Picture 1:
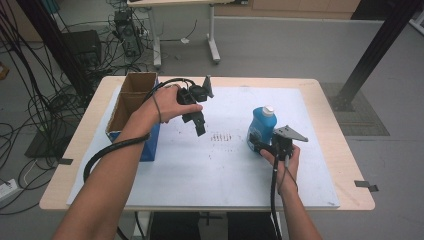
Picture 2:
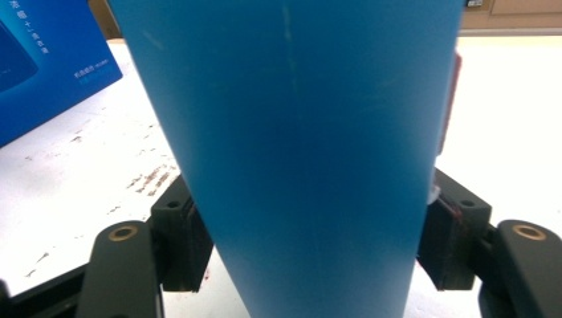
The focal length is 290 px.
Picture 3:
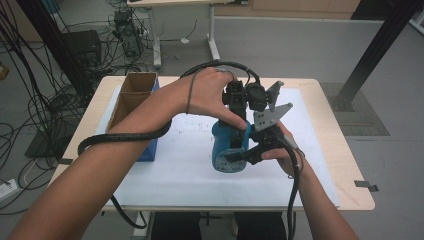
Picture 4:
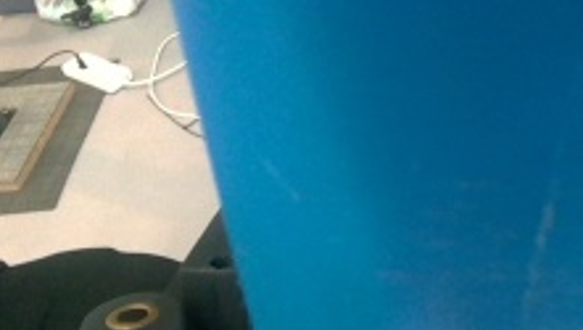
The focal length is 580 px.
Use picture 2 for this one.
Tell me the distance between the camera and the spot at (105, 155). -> 28.6 centimetres
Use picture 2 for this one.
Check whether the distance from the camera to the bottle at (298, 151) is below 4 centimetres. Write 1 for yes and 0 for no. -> 0
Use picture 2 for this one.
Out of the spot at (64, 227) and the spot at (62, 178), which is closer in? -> the spot at (64, 227)
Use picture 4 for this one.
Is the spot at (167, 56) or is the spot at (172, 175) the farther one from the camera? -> the spot at (167, 56)
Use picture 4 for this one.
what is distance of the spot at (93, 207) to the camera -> 186.9 centimetres
